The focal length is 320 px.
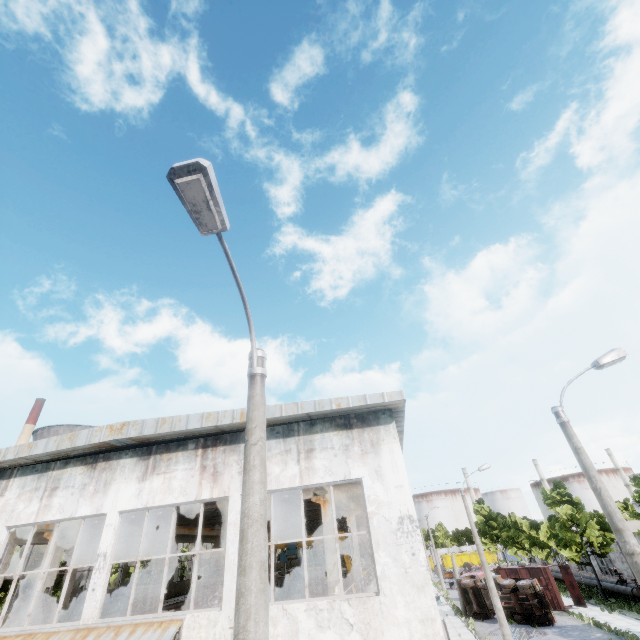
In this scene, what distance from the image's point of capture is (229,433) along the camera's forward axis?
11.1 meters

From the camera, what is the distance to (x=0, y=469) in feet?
39.5

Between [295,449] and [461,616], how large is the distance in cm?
3381

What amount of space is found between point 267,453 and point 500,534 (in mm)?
51249

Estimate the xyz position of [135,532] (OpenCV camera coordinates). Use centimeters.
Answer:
(-1067, 1229, 1850)

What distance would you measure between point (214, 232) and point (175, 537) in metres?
30.9

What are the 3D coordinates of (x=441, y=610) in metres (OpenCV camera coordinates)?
(12.83, 30.67, 33.78)

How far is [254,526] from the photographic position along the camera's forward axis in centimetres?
351

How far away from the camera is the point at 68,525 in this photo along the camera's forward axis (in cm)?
1477

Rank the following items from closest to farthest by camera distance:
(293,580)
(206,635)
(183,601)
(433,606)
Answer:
1. (433,606)
2. (206,635)
3. (183,601)
4. (293,580)

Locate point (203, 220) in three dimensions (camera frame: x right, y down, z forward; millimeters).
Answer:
(-1452, -1240, 3988)

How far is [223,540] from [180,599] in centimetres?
1076

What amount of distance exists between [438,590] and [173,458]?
53.3 metres

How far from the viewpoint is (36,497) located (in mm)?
10953

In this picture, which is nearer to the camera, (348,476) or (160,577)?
(348,476)

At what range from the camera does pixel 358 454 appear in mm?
9703

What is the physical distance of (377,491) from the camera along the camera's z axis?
9.06 metres

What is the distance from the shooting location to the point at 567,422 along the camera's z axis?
845cm

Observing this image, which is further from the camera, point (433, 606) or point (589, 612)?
point (589, 612)

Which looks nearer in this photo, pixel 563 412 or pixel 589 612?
pixel 563 412

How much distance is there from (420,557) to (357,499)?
22.8 meters

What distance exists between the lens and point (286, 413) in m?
10.2

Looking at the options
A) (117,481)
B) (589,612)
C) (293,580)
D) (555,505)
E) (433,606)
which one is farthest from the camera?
(293,580)
